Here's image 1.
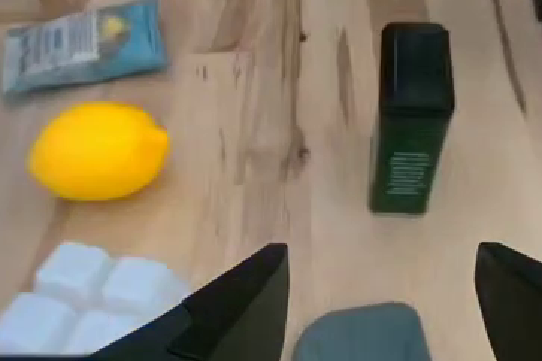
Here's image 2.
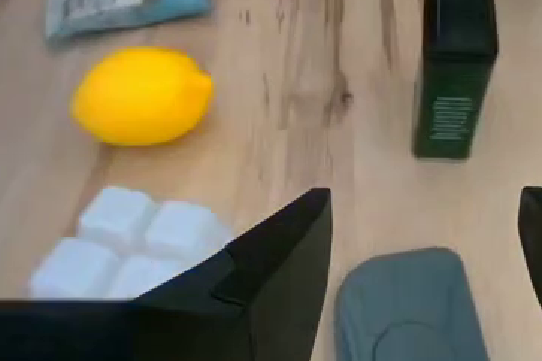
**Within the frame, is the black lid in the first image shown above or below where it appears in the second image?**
below

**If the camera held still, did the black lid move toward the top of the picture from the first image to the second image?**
yes

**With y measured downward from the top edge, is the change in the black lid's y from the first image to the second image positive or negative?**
negative

